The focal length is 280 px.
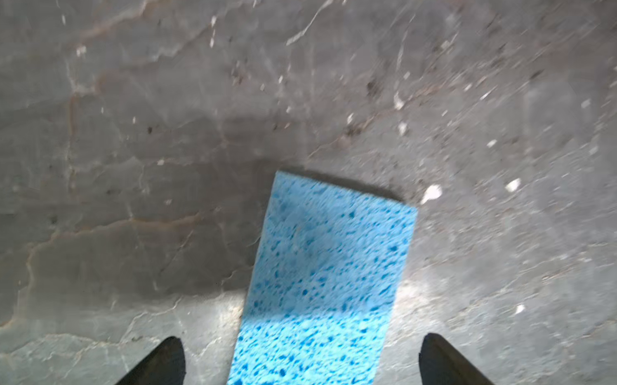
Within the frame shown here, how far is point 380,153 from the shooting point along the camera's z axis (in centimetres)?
15.4

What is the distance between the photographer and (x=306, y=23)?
14.5 centimetres

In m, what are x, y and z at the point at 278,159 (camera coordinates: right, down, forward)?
(-0.016, -0.016, 0.146)

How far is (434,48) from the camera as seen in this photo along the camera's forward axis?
6.12 inches

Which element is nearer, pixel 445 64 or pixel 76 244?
pixel 76 244

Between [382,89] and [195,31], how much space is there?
0.099m

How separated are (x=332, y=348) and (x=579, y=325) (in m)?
0.164

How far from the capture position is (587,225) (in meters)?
0.175

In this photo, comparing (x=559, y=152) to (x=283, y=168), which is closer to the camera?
(x=283, y=168)

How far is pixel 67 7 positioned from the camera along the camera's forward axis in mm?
128

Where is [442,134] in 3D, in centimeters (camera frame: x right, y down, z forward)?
(7.5, -3.1, 15.8)

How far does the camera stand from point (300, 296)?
137 millimetres

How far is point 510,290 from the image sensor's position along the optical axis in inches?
6.66

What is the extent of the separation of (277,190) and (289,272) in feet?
0.127

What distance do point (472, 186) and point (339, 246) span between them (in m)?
0.088

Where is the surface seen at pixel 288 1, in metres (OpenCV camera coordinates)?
(-0.010, -0.091, 0.143)

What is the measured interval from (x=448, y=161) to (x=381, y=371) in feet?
0.392

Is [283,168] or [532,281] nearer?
[283,168]

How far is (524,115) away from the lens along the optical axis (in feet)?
0.543

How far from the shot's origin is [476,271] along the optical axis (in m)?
0.165
